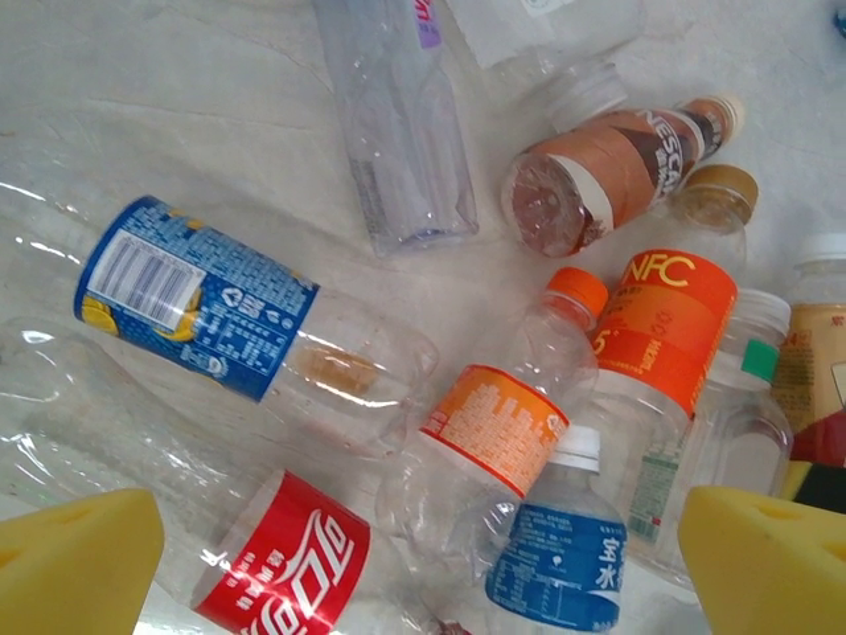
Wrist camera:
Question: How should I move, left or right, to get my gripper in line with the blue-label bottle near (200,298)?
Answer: left

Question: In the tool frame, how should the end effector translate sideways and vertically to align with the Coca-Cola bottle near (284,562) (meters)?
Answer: 0.049 meters left, 0.092 meters down

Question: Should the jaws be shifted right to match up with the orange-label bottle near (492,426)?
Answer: yes

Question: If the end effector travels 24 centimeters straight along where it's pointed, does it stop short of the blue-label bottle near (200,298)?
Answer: no

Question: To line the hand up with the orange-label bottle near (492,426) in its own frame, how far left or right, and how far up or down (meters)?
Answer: 0.032 meters right, 0.066 meters down

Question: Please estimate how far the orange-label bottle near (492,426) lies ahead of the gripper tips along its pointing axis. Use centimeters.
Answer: 11.1 centimeters

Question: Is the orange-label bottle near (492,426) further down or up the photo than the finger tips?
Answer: up

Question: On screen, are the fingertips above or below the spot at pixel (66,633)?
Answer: above

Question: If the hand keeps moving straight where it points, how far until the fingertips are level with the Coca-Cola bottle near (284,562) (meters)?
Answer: 0.064 meters

